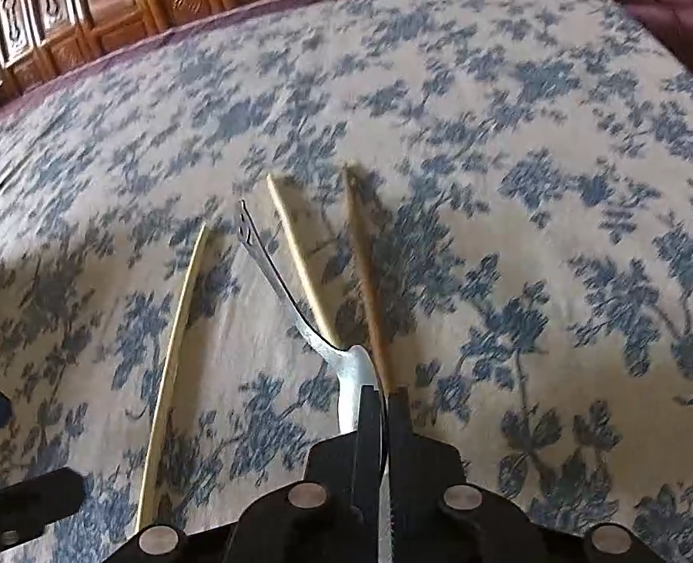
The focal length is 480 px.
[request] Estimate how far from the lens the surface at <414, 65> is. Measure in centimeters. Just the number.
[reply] 34.7
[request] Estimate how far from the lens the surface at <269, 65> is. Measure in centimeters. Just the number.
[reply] 41.6
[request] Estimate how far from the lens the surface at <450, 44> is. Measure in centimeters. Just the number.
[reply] 36.1
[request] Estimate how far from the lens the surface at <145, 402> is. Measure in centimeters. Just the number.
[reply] 19.9
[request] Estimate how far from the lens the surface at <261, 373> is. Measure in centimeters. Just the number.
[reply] 19.5
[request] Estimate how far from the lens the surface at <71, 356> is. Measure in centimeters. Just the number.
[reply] 23.1
